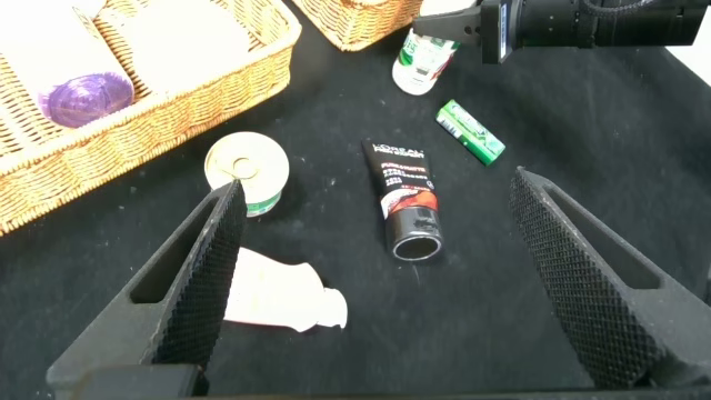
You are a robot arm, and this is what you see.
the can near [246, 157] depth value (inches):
11
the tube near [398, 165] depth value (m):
0.34
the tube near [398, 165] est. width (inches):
2
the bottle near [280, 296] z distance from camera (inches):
10
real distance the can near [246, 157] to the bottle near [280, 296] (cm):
11
